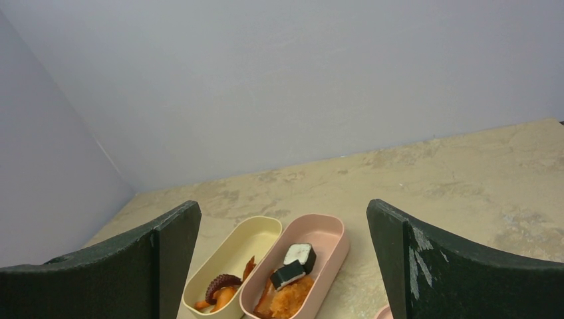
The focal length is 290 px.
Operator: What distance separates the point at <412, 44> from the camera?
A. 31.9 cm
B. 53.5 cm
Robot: B. 53.5 cm
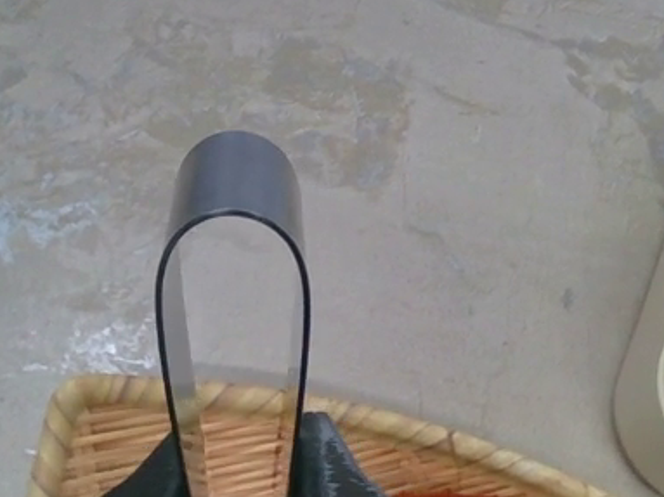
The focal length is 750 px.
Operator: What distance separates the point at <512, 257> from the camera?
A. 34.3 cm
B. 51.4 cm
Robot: A. 34.3 cm
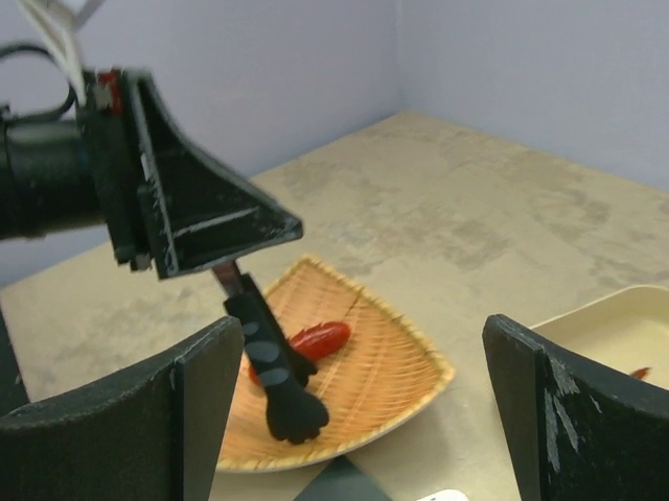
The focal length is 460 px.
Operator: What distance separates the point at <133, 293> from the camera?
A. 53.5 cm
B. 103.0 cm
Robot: A. 53.5 cm
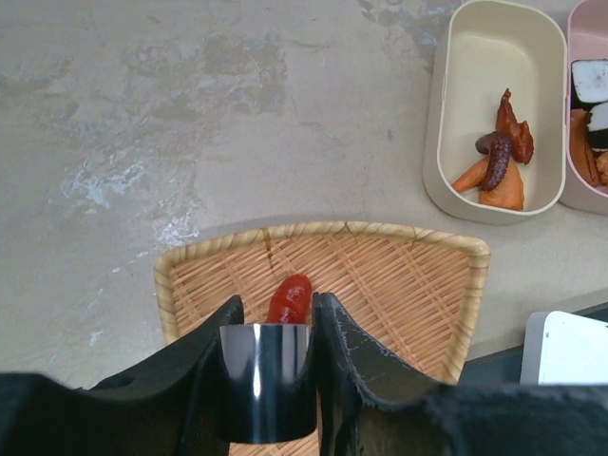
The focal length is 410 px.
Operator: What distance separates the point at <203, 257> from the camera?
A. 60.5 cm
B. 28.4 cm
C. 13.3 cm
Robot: B. 28.4 cm
